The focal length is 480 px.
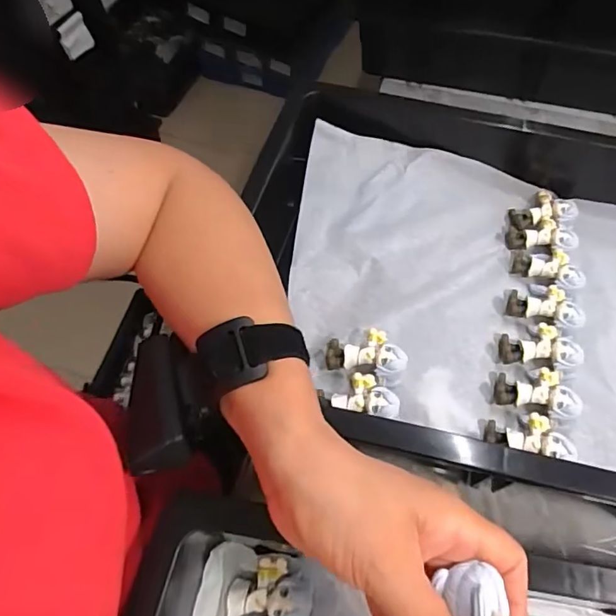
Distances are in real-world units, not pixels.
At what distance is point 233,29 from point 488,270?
102.78 inches

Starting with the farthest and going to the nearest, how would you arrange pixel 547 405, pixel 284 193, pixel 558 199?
1. pixel 284 193
2. pixel 558 199
3. pixel 547 405

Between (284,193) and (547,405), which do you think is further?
(284,193)

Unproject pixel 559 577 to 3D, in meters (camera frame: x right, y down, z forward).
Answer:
(0.172, 0.181, 0.329)

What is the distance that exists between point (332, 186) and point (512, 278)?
0.185 m

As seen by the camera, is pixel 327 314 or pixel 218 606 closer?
pixel 218 606

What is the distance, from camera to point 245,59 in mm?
2540

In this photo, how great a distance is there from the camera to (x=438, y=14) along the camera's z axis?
491 mm

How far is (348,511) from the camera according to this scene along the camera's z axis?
20.4 cm

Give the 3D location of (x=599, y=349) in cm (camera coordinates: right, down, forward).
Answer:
(24.5, 3.5, 38.2)

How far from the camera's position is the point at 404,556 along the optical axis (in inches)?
7.90

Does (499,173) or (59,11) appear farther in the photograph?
(59,11)

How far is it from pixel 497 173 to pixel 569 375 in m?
0.206

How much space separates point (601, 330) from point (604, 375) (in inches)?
1.59

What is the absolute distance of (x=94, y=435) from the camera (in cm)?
24.0

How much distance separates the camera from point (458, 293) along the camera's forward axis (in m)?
0.423

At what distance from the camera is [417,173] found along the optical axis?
0.443 meters

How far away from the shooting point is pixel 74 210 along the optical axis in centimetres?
26.3

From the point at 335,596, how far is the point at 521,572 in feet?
0.492

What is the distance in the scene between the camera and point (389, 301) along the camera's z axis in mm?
409

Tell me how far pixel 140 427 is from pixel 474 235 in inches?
12.26

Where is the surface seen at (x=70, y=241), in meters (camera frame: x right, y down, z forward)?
(-0.119, -0.036, 0.262)

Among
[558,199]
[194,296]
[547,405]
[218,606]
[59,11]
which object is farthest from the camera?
[59,11]
